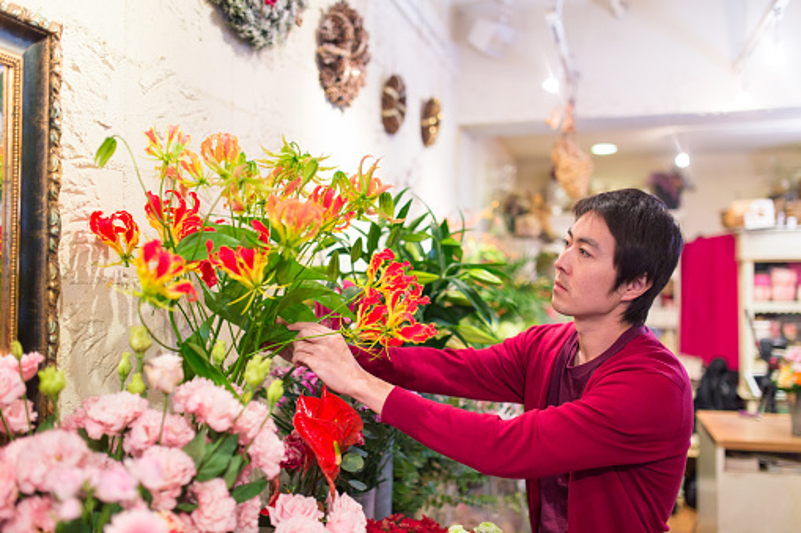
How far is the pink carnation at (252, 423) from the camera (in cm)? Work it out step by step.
Endpoints: (262, 403), (239, 442)
Actual span: about 5.7 cm
Span in the image = sqrt((262 - 239)^2 + (442 - 403)^2) = 45 px
Focal length: about 680 px
Depth = focal length * actual span / span in the image = 680 * 5.7 / 45 = 86.1 cm
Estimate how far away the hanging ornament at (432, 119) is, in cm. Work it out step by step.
Endpoints: (430, 97), (430, 146)
Actual span: about 23.4 cm
Span in the image = 146 - 97 = 49 px
Depth = focal length * actual span / span in the image = 680 * 23.4 / 49 = 324.7 cm
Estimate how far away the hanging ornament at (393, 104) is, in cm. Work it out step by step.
Endpoints: (393, 74), (393, 134)
Actual span: about 23.6 cm
Span in the image = 134 - 74 = 60 px
Depth = focal length * actual span / span in the image = 680 * 23.6 / 60 = 267.5 cm
